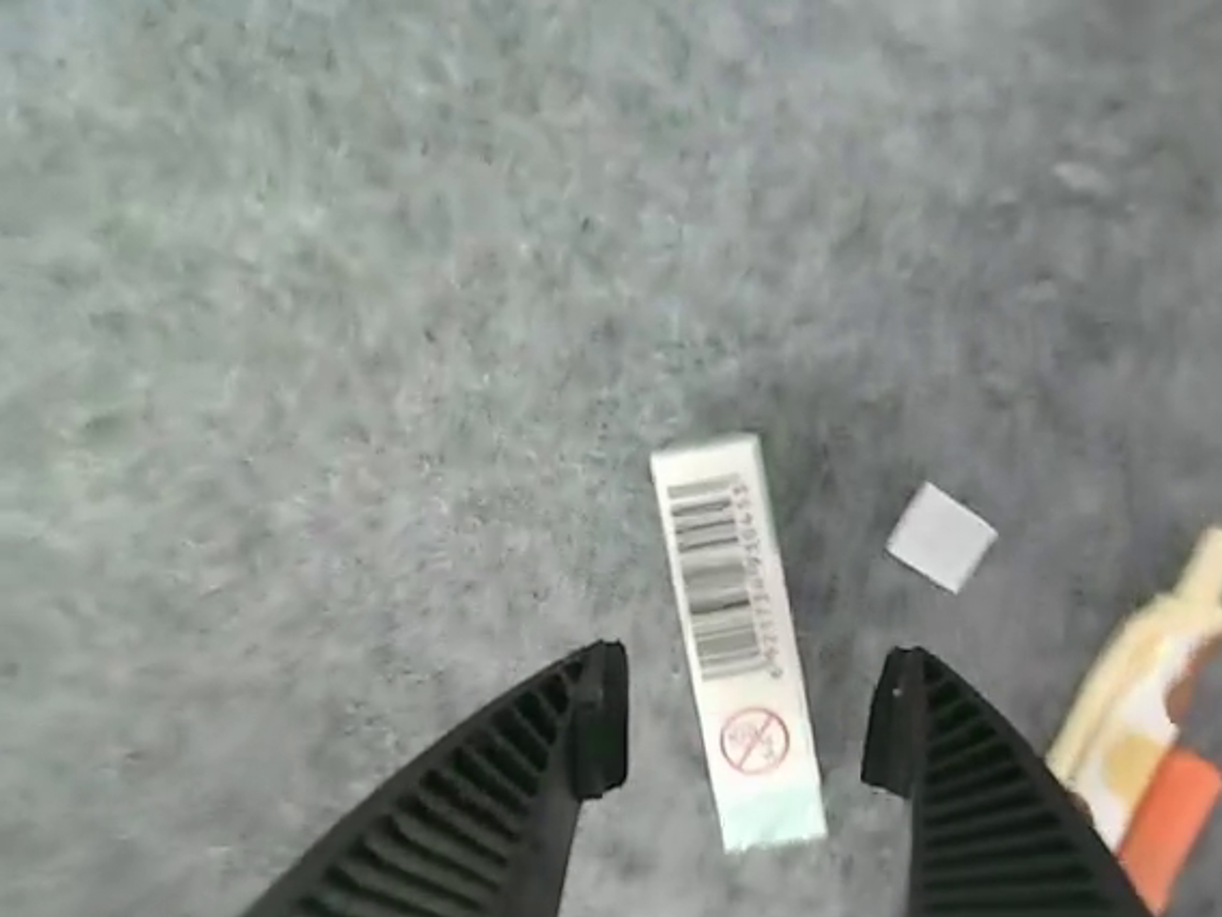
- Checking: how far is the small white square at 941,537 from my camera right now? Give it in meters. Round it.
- 0.15 m.
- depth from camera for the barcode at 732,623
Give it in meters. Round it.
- 0.14 m.
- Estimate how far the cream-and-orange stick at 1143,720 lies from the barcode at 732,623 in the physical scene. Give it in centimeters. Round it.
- 6 cm.
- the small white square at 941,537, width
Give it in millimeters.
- 14 mm.
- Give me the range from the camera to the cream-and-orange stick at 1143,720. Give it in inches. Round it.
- 6 in.
